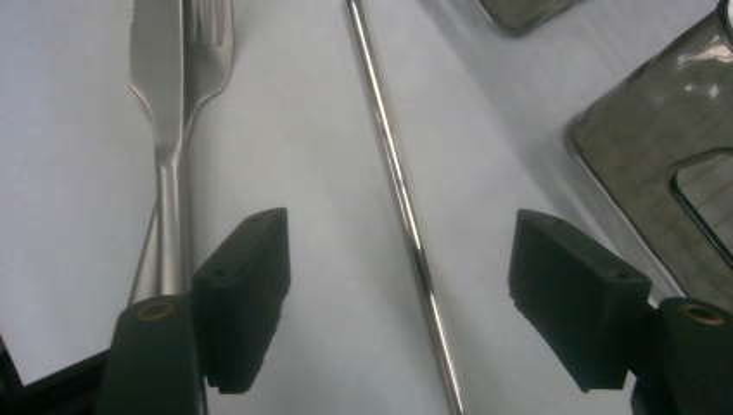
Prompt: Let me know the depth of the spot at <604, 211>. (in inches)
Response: 6.3 in.

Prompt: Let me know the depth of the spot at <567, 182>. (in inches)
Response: 6.4 in.

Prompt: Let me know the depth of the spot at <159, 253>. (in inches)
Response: 5.7 in.

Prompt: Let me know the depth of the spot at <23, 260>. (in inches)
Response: 6.0 in.

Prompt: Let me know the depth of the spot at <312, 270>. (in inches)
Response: 6.1 in.

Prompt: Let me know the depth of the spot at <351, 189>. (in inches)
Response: 6.3 in.

